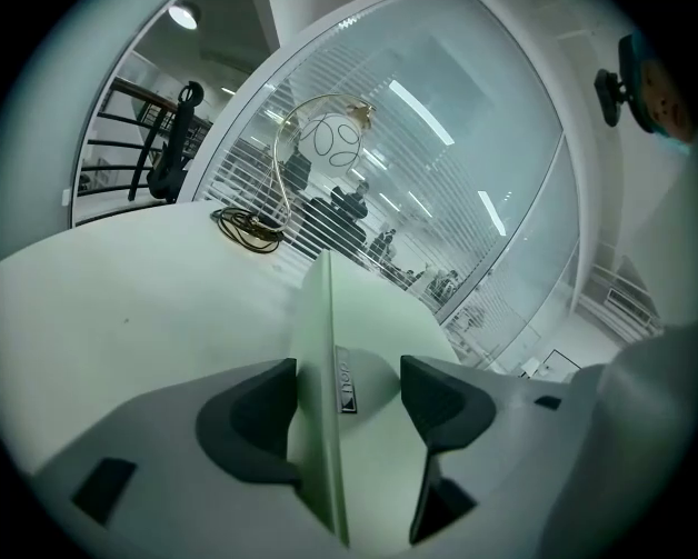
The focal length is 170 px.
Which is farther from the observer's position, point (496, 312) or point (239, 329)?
point (496, 312)

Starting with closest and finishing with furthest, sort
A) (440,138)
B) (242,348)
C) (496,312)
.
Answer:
(242,348) < (440,138) < (496,312)

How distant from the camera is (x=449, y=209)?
0.511 metres

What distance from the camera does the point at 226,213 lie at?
0.289 m

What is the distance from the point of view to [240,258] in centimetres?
26.4

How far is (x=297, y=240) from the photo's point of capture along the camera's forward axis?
18.07 inches

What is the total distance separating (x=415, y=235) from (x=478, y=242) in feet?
1.045

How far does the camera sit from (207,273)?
18.6 cm

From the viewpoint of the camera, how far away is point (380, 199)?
1.524ft

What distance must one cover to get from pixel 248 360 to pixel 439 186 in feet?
2.112

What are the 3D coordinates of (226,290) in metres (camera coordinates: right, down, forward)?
(-0.162, 0.015, 0.192)

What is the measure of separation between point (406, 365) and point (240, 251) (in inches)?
12.61

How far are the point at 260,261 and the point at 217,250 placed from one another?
8.3 cm

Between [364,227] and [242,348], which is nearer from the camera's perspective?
[242,348]

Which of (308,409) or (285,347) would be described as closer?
(308,409)

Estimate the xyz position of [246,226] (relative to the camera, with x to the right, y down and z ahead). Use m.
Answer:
(-0.208, -0.108, 0.300)

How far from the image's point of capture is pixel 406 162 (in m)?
0.426

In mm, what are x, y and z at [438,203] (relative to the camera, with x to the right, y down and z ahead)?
(300, -254, 497)

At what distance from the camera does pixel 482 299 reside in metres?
0.707

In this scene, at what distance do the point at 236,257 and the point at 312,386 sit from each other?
27.3cm

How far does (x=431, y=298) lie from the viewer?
672mm

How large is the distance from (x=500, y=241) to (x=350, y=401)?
0.898 m

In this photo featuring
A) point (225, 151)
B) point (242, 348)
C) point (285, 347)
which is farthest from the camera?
point (225, 151)
